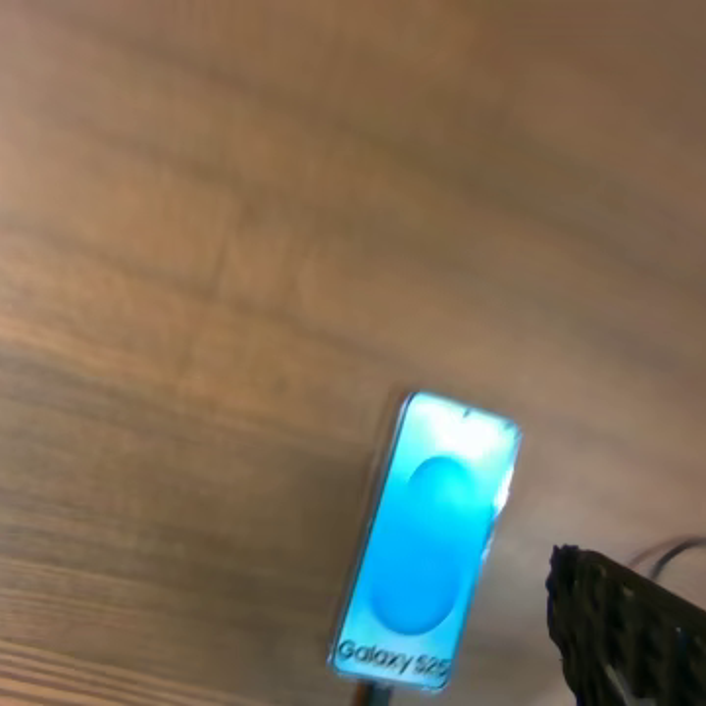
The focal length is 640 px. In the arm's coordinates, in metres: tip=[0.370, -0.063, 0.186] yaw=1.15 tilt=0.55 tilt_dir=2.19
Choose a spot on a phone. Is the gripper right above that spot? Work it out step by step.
Phone: pixel (455, 442)
Spot straight below the gripper: (130, 433)
Error right in the image ~ 0.166 m
Error up in the image ~ -0.009 m
Image right, in the arm's axes = (cos(yaw), sin(yaw)) = (cos(1.15), sin(1.15)) = (0.408, 0.913)
Image up, in the arm's axes = (-sin(yaw), cos(yaw)) = (-0.913, 0.408)
Move = error right * image right + error up * image up = 0.166 * (0.408, 0.913) + (-0.009) * (-0.913, 0.408) = (0.076, 0.148) m
Target = tip + move = (0.370, -0.063) + (0.076, 0.148) = (0.446, 0.085) m
Distance to move = sqrt(0.076**2 + 0.148**2) = 0.166 m
Lined up (within 0.02 m)? 0.166 >= 0.02, so no
